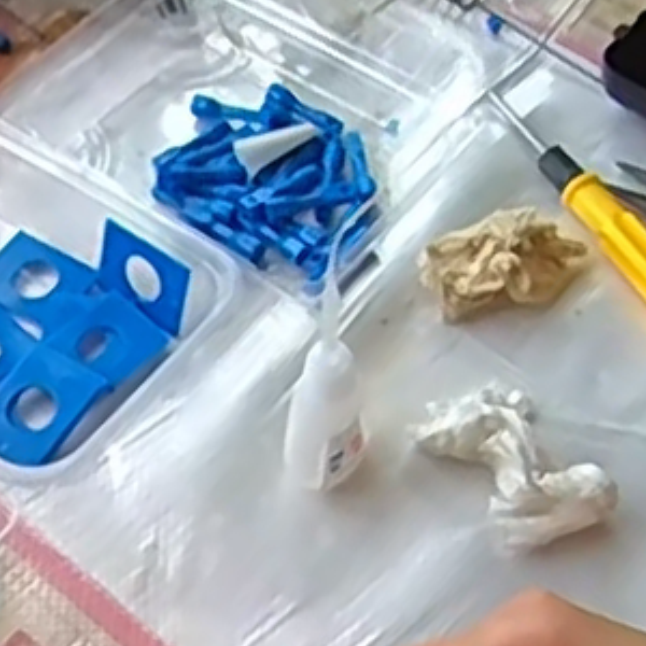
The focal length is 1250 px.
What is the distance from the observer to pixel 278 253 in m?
0.502

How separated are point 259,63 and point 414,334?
0.161 metres

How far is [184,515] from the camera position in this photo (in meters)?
0.436

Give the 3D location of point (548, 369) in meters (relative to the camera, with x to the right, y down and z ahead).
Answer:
(0.085, 0.018, 0.470)

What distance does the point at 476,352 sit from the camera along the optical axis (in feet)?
1.561

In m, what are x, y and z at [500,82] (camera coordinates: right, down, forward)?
(0.081, -0.109, 0.569)

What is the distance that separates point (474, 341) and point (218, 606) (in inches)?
5.56

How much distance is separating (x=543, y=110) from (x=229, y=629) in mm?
278

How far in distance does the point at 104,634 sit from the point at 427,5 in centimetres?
33.9

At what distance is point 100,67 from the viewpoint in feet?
1.894

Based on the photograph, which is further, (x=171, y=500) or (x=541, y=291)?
(x=541, y=291)

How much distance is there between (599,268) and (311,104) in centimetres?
14.5

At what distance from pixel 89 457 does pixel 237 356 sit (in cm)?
6.7

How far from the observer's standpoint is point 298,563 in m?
0.426

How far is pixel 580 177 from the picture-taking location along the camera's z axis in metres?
0.512

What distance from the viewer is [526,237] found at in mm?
481

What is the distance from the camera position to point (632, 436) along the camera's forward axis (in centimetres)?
45.7

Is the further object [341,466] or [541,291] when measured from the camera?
[541,291]

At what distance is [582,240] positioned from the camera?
507 mm

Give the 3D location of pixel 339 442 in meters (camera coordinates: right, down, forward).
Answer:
(0.006, 0.041, 0.429)
